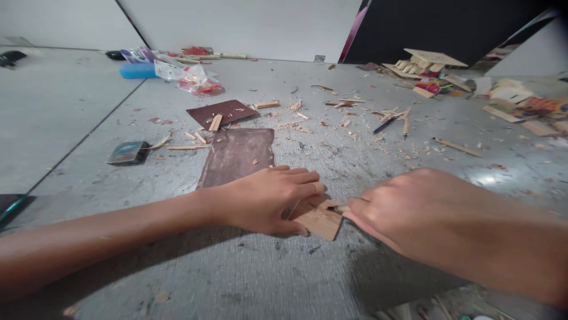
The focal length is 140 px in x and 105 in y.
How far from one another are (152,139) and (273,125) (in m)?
0.256

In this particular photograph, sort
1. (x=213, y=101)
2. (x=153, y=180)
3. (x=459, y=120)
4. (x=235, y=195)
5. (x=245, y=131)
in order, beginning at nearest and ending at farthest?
(x=235, y=195) → (x=153, y=180) → (x=245, y=131) → (x=213, y=101) → (x=459, y=120)

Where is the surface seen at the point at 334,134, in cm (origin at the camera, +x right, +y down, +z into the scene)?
(10.9, -8.0, 36.0)

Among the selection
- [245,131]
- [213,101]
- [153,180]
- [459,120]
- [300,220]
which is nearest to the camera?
[300,220]

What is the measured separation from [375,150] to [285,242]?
1.010 feet

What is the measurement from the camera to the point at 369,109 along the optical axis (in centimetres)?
46.0

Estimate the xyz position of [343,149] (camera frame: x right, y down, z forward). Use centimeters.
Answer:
(11.9, -2.6, 32.9)

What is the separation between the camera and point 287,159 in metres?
0.293

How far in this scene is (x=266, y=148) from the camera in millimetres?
303

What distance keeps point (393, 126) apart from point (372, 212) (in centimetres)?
41.7

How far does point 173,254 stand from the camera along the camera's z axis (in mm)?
180

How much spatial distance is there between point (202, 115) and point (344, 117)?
1.238ft

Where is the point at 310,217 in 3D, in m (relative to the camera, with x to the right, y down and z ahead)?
(0.028, 0.114, 0.208)

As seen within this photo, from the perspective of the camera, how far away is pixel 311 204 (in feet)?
0.722

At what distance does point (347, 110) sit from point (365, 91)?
0.666 feet

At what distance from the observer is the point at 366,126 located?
39.7cm

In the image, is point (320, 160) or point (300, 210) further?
point (320, 160)

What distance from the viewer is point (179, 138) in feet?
0.991

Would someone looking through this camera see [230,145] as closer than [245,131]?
Yes

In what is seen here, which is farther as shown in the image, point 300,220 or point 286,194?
point 300,220

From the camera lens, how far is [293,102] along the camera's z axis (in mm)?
436

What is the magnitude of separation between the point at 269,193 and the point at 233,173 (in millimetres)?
127

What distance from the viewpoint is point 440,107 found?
1.730 feet
